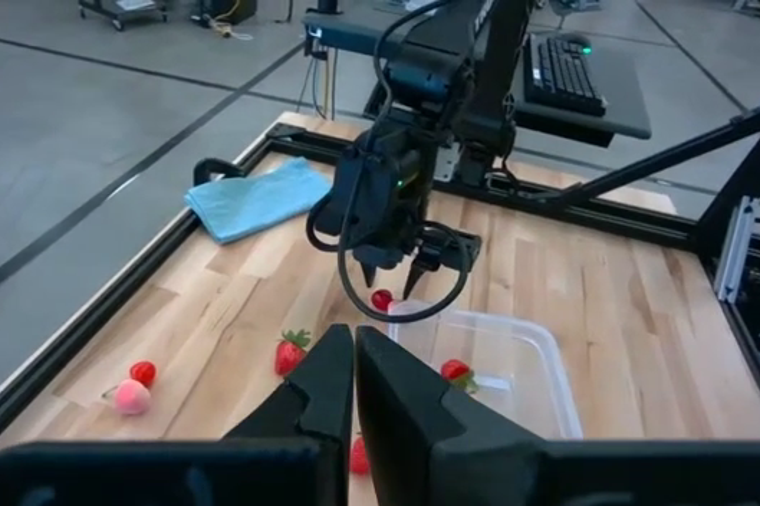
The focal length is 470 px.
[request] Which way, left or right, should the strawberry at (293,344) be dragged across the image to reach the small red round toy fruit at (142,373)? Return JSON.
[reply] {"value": "left"}
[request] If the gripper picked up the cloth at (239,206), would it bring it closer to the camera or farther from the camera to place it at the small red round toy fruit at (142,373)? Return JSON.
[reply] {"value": "closer"}
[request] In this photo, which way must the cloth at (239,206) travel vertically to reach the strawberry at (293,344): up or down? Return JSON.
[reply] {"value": "down"}
